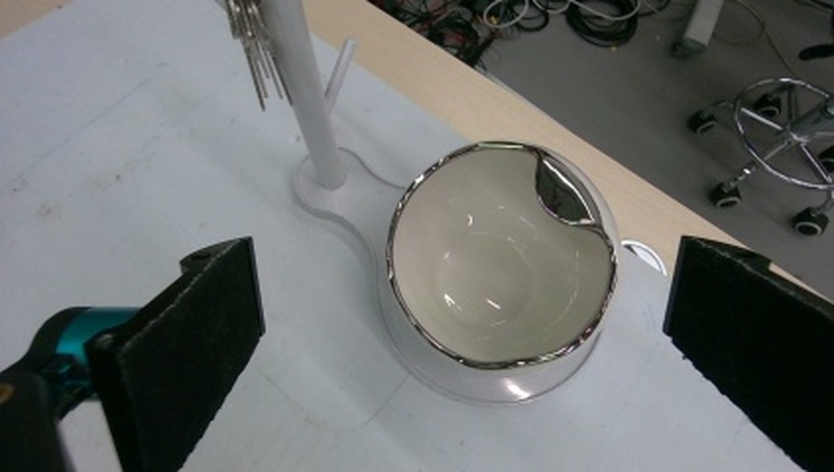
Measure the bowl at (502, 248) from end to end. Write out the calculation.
Real span ≈ 12.0 cm
Endpoints: (387, 258), (611, 286)
Apparent span = √((611 − 387)² + (286 − 258)²) = 226 px
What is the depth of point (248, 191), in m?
0.340
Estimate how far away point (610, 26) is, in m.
1.317
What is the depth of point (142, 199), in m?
0.334
